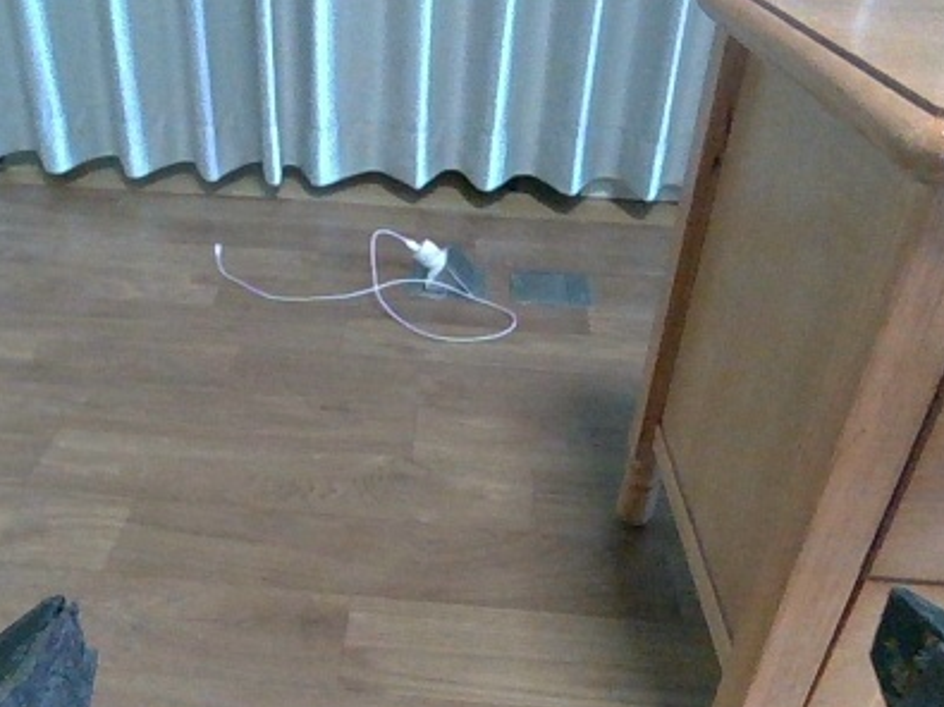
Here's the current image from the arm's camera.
**Question:** If someone slid the dresser farther out on the gripper's same side, would it move right or left as seen by the camera?
**Answer:** right

**Question:** For a narrow frame that holds only half the photo, right or left, which half should go in so the dresser is excluded?
**Answer:** left

